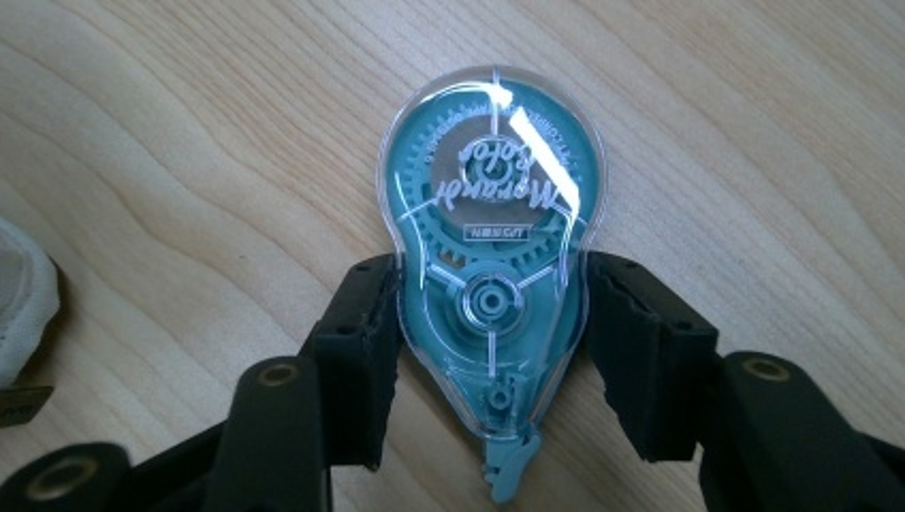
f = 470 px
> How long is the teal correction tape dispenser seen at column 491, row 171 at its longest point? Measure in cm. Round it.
About 7 cm
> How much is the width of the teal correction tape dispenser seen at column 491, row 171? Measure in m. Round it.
About 0.04 m
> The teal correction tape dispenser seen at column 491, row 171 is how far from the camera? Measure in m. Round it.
About 0.09 m
